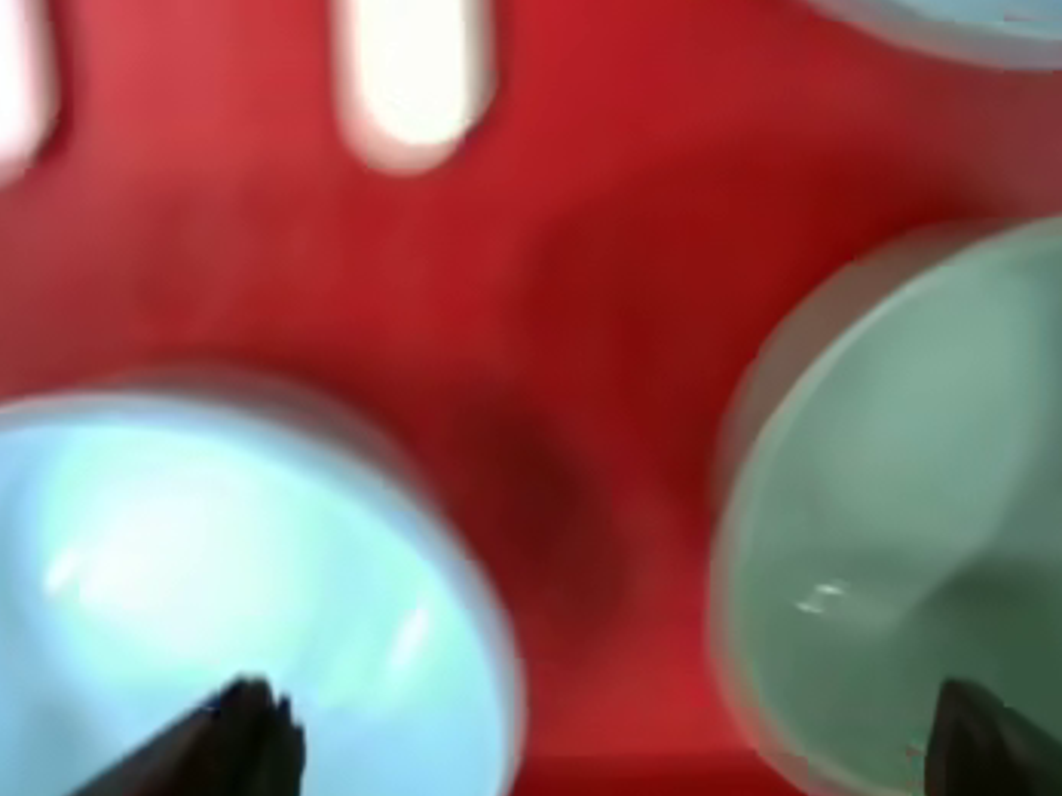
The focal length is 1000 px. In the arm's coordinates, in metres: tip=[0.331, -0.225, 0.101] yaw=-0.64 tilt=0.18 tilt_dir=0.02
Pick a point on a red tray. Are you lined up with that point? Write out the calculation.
Red tray: at (534, 298)
Where the gripper would land: (532, 366)
Error right in the image ≈ 0.001 m
Error up in the image ≈ 0.014 m
Image right, in the arm's axes = (cos(yaw), sin(yaw)) = (cos(-0.64), sin(-0.64)) = (0.802, -0.597)
Image up, in the arm's axes = (-sin(yaw), cos(yaw)) = (0.597, 0.802)
Move = error right * image right + error up * image up = 0.001 * (0.802, -0.597) + 0.014 * (0.597, 0.802) = (0.009, 0.011) m
New position = tip + move = (0.331, -0.225) + (0.009, 0.011) = (0.340, -0.214) m
Distance to move = sqrt(0.009^2 + 0.011^2) = 0.014 m
Lined up (within 0.02 m)? 0.014 < 0.02, so yes
